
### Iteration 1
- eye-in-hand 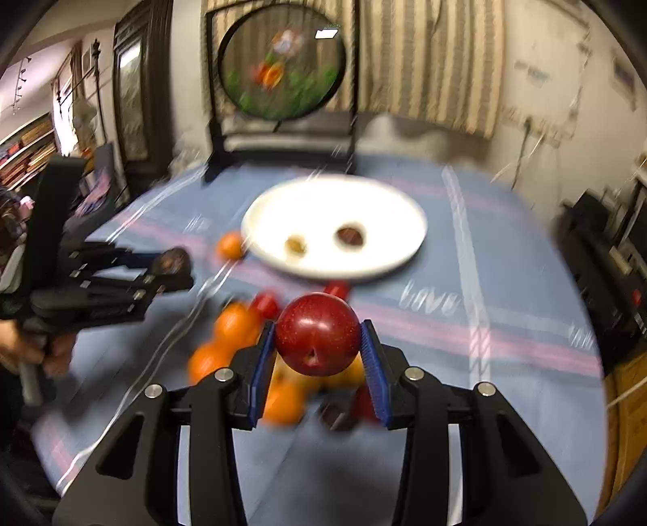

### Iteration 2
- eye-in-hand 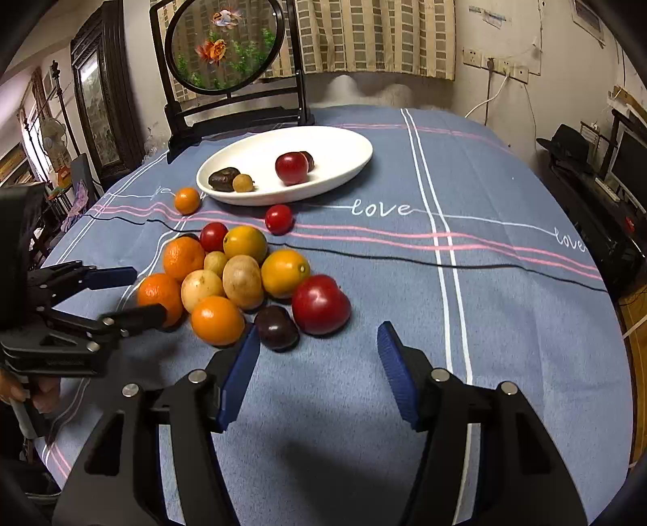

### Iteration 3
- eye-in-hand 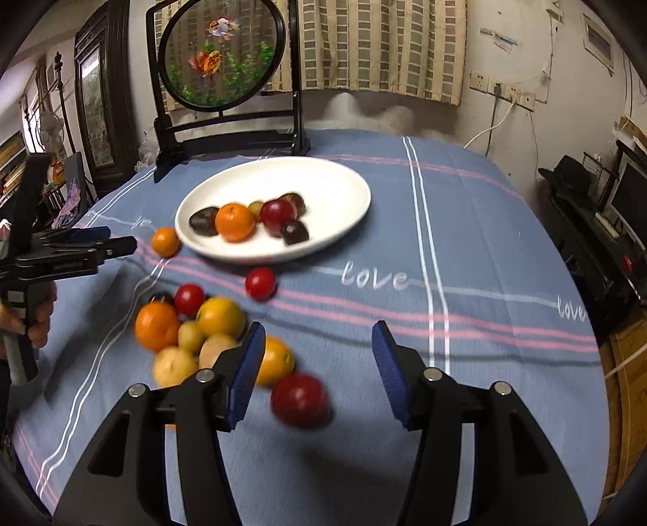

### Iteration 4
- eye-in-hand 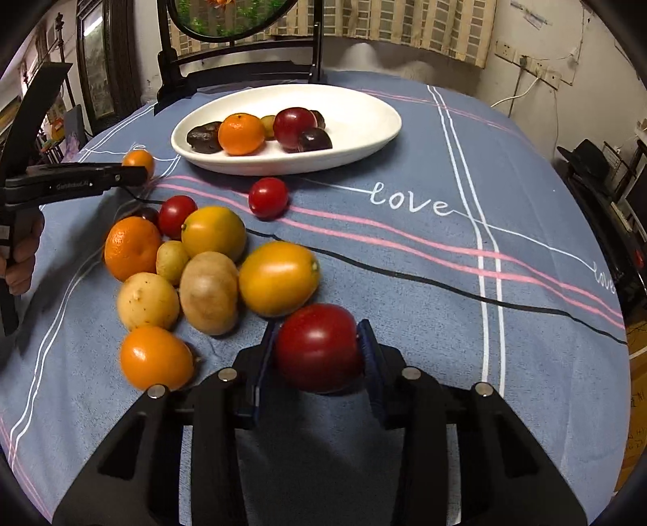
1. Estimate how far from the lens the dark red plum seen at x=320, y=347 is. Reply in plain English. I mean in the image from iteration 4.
Close to 9.2 cm.
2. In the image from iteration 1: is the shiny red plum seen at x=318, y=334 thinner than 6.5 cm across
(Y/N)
Y
